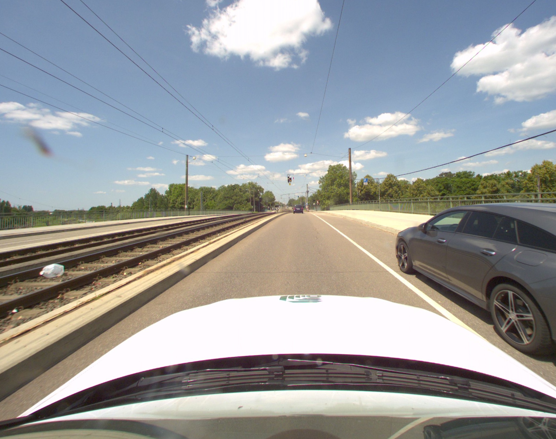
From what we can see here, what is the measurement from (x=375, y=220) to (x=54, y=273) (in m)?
14.7

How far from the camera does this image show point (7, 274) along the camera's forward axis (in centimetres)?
564

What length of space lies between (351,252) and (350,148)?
41.8 m

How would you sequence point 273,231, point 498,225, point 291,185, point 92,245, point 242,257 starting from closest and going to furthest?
1. point 498,225
2. point 242,257
3. point 92,245
4. point 273,231
5. point 291,185

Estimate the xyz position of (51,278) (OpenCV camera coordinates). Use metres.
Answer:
(-4.37, 1.11, 5.45)

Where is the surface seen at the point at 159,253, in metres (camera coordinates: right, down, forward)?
(-3.11, 0.86, 7.16)

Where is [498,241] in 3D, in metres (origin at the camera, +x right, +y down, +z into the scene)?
(2.50, 0.25, 2.74)

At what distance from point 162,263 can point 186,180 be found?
46.3m

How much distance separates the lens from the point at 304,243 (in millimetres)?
9201

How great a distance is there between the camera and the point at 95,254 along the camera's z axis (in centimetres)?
703

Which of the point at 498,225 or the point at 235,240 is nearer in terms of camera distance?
the point at 498,225

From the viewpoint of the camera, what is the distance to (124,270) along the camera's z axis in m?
5.59

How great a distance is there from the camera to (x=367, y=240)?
9343 millimetres

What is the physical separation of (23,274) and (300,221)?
16496 mm

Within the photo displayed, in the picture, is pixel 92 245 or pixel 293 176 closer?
pixel 92 245

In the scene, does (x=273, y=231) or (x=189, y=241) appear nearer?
(x=189, y=241)

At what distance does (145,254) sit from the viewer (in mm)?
7646

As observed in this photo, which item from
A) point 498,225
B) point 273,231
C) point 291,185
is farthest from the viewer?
point 291,185

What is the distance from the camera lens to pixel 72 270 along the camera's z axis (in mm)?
5876

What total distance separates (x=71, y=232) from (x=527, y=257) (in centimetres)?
2200

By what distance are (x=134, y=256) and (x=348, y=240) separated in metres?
6.90

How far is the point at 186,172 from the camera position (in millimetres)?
49108

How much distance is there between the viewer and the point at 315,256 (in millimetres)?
7040
